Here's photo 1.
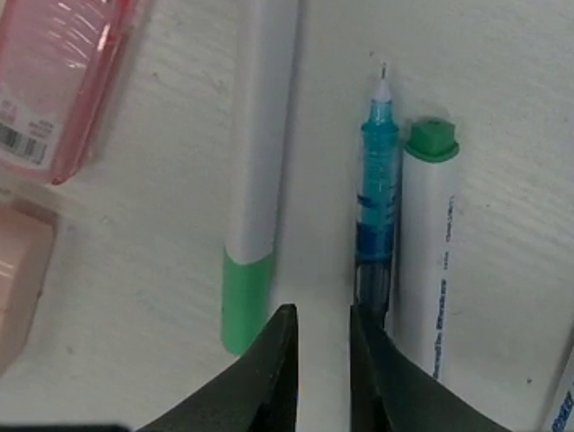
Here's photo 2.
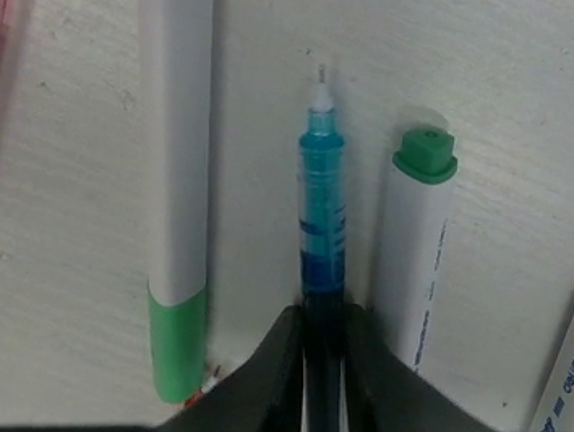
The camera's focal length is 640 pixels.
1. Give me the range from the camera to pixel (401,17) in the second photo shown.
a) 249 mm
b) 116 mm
b)
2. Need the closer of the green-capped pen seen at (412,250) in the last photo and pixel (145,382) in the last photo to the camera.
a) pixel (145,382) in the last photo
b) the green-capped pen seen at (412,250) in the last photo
b)
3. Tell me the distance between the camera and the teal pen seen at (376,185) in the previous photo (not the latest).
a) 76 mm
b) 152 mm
b)
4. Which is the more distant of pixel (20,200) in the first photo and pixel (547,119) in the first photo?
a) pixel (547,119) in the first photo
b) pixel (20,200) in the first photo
b)
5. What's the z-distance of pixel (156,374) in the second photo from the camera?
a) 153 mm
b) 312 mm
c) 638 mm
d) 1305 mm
a)
